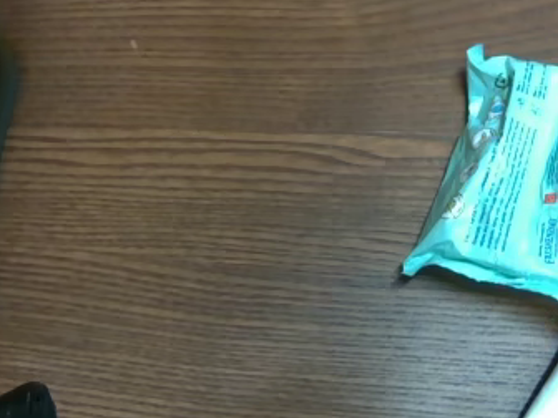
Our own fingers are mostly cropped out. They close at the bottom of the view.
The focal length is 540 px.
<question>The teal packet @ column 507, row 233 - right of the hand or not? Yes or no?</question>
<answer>Yes</answer>
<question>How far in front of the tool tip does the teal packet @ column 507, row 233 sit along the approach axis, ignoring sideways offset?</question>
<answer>About 12.4 cm</answer>
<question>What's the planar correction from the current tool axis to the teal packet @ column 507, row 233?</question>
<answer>Right: 7.0 cm, down: 2.7 cm</answer>
